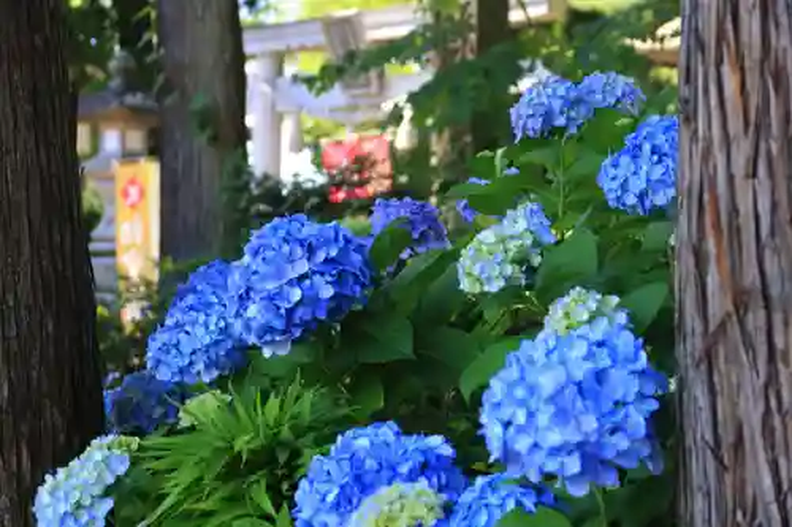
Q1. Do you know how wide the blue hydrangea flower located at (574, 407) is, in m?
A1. 0.18

